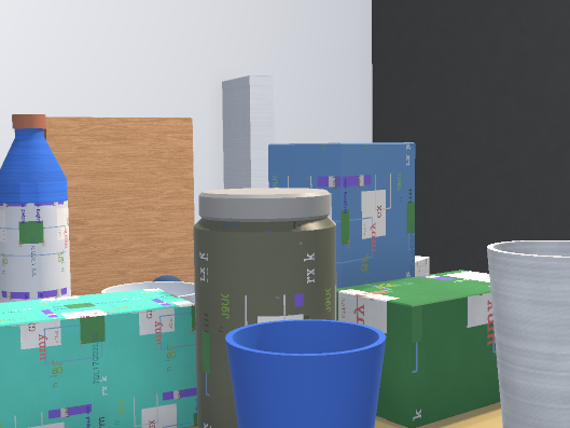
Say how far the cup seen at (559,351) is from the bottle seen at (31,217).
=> 50.3cm
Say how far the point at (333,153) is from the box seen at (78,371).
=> 21.4cm
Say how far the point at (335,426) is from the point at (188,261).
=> 221.7cm
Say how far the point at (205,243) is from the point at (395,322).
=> 12.8cm
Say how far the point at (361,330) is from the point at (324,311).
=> 7.8cm
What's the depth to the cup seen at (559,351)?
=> 40.7cm
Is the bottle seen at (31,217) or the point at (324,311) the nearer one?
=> the point at (324,311)
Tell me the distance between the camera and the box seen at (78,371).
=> 47.2cm
